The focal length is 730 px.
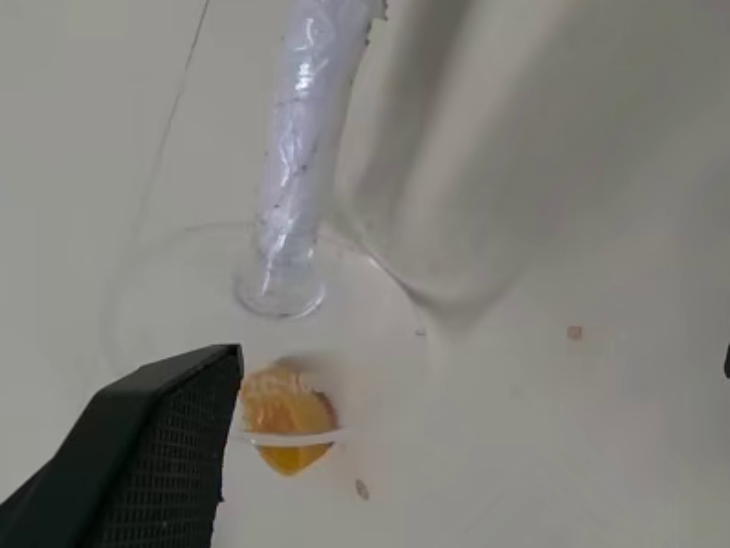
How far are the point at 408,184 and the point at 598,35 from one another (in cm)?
6.0

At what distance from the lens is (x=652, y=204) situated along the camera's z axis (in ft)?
0.41

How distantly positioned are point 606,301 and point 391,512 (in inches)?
4.17

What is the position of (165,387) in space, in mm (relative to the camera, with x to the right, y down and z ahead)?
(-21, 12, 78)

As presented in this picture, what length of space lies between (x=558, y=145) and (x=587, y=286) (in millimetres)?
28

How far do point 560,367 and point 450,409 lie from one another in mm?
40

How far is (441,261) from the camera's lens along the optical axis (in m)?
0.17

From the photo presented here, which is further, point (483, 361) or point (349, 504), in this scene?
point (349, 504)

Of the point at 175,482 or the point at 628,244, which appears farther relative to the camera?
the point at 628,244

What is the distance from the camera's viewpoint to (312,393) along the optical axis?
218 mm

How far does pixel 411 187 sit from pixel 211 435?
3.71 inches

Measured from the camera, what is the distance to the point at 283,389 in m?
0.22

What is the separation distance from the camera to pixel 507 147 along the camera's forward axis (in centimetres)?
14.6

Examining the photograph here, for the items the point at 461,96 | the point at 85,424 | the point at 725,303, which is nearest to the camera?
the point at 85,424

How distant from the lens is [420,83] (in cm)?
15.9

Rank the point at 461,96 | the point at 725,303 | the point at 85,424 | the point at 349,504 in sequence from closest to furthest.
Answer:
1. the point at 85,424
2. the point at 725,303
3. the point at 461,96
4. the point at 349,504

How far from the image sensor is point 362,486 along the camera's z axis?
21.8 centimetres

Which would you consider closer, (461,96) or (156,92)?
(461,96)

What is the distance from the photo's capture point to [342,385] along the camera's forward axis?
0.21 metres

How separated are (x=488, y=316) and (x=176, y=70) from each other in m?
0.14

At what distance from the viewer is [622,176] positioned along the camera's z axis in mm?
127

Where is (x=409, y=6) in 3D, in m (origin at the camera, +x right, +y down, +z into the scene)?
(0.010, -0.057, 0.155)

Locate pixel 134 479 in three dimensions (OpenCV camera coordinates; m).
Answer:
(-0.021, 0.019, 0.067)
